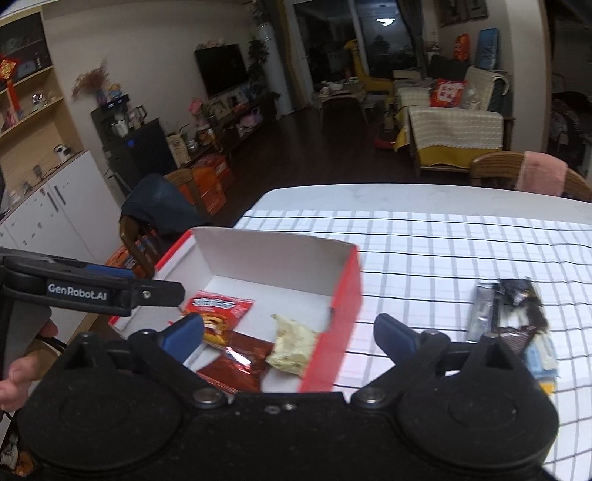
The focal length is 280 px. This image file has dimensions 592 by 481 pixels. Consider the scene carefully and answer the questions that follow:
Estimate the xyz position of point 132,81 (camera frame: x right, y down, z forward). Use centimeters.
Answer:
(-149.1, -162.7, 192.1)

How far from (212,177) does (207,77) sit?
6.025ft

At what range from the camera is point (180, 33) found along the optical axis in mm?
2293

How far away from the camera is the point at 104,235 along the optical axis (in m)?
1.654

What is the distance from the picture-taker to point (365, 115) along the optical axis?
9.807 ft

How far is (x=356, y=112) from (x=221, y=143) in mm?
1951

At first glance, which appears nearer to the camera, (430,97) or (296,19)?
(430,97)

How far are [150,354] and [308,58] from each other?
5156mm

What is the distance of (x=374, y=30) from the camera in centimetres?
322.8

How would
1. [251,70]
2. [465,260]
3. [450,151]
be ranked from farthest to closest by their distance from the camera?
[251,70], [450,151], [465,260]

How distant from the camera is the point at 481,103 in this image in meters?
1.389

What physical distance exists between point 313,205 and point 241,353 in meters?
0.389

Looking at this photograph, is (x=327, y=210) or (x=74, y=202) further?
(x=74, y=202)

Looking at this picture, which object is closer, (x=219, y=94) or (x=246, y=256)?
(x=246, y=256)

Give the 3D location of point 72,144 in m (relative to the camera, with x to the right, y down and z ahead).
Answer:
(-1.576, -0.794, 1.416)

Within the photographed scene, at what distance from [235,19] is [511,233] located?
186.21 inches

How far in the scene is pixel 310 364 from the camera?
0.726 feet

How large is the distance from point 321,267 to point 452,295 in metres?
0.199

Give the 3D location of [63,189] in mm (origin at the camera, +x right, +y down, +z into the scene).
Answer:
(-1472, -419, 1309)

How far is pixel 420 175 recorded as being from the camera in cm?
187.3

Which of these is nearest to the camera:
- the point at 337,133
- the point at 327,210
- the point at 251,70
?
the point at 327,210

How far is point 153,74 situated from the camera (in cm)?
213.8

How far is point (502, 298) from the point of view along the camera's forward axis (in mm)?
295
